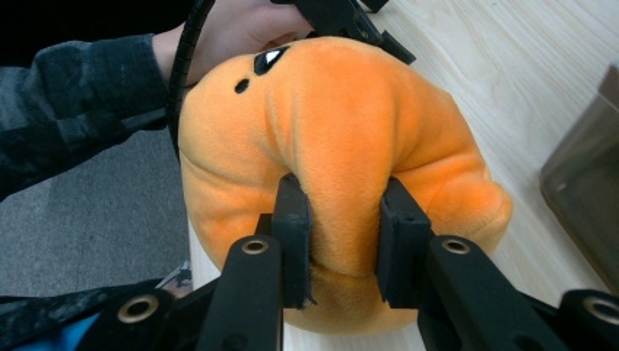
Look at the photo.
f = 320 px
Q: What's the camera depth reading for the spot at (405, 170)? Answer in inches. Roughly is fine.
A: Somewhere near 4 in.
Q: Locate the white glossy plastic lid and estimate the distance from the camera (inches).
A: I can't see the white glossy plastic lid here.
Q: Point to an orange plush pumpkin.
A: (343, 132)
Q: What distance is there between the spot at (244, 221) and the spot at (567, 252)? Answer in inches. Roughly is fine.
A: Around 7 in.
